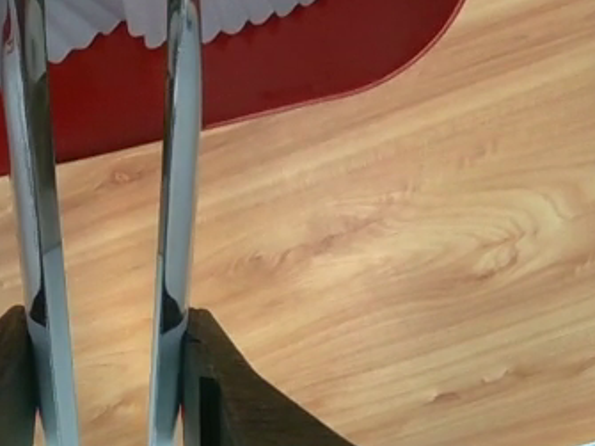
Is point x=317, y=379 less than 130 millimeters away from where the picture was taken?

Nope

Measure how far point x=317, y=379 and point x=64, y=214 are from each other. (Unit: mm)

About 131 millimeters

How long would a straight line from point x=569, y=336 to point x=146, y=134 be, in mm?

About 237 millimeters

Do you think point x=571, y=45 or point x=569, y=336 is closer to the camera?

Point x=571, y=45

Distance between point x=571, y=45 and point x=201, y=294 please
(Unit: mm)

About 126 millimeters

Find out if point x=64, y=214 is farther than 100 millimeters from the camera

Yep

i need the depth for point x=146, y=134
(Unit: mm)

About 126 millimeters

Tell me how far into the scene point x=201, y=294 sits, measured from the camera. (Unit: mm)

About 248 millimeters

